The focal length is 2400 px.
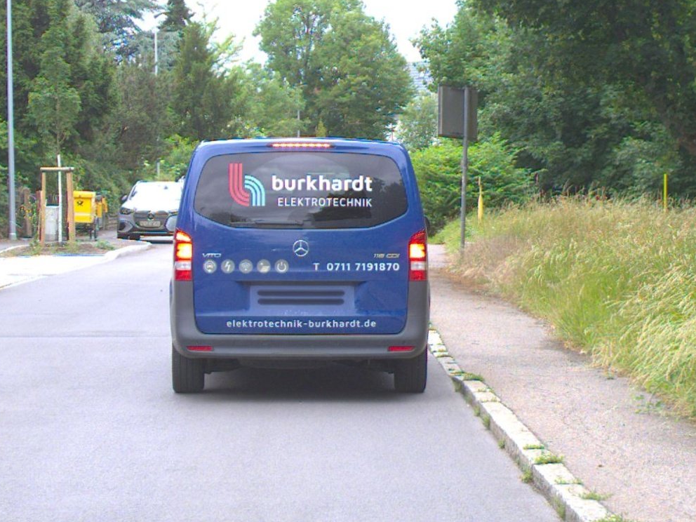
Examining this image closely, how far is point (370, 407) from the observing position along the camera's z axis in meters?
16.6

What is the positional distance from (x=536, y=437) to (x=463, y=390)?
4.26 meters

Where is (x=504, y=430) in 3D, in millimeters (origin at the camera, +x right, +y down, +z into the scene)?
(971, 1051, 15021)

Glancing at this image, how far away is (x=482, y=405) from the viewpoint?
1676cm

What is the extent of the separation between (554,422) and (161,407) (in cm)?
315

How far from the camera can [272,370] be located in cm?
1649

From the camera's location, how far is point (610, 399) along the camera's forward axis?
16.4 metres

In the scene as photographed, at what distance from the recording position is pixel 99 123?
65.1 m

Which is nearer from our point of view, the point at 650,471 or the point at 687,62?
the point at 650,471

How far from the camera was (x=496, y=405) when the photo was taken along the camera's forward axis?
52.8ft

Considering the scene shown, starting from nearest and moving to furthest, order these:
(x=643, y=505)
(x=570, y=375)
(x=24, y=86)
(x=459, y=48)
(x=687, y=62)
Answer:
(x=643, y=505), (x=570, y=375), (x=687, y=62), (x=24, y=86), (x=459, y=48)

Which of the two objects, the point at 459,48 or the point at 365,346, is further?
the point at 459,48

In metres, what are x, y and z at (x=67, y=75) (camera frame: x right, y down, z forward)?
(-6.28, -4.13, 53.76)

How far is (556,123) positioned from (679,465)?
191ft

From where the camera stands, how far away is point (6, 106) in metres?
61.8

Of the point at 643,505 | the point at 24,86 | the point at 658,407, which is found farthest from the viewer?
the point at 24,86

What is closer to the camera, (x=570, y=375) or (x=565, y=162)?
(x=570, y=375)

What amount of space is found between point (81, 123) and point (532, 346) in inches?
1264

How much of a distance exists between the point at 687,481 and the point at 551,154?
61949mm

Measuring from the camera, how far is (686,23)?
37930mm

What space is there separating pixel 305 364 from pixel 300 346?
0.56 feet

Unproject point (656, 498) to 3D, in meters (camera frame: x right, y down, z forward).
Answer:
(1.42, 1.09, 11.12)

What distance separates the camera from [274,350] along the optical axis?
16.3 metres
